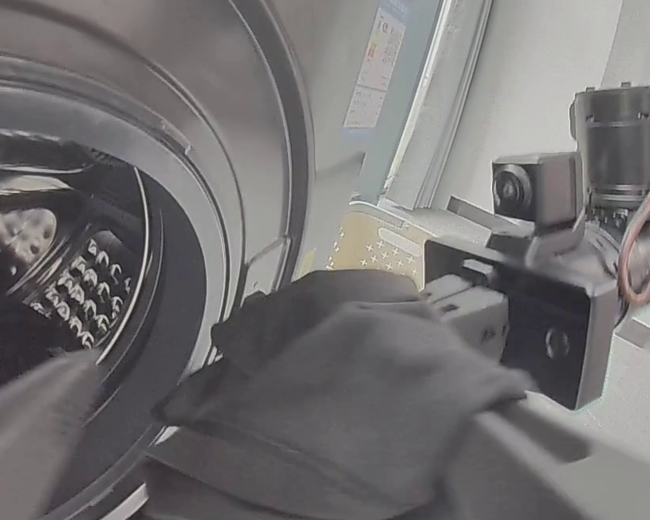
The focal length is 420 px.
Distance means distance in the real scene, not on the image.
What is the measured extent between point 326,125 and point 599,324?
184 millimetres

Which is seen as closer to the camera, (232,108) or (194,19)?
(194,19)

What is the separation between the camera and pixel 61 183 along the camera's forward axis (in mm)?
422

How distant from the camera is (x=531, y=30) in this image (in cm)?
190.1

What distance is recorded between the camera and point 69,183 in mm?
432

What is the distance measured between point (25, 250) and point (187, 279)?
0.33 meters

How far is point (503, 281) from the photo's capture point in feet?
0.58

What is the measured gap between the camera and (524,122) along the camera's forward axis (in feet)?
6.88

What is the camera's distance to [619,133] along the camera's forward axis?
0.601 ft

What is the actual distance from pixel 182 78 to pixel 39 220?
0.40 meters

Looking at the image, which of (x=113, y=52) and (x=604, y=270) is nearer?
(x=113, y=52)

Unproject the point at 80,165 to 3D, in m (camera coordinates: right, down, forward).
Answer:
(-0.290, -0.102, 0.431)

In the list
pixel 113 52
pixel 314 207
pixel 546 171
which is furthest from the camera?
pixel 314 207

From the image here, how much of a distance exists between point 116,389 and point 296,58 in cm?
28.0

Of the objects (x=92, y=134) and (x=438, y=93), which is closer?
(x=92, y=134)

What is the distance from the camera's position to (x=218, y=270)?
0.24 meters

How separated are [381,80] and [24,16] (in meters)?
0.25

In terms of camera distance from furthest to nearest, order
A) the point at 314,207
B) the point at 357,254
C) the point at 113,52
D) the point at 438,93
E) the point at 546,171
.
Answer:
the point at 438,93 > the point at 357,254 > the point at 314,207 > the point at 546,171 > the point at 113,52

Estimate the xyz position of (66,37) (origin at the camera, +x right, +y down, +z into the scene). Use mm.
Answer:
(-82, -68, 102)

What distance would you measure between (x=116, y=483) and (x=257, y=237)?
8.32 inches

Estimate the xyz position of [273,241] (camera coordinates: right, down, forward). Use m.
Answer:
(-0.035, -0.012, 0.287)

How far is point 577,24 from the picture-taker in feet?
5.96

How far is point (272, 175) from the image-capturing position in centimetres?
24.1
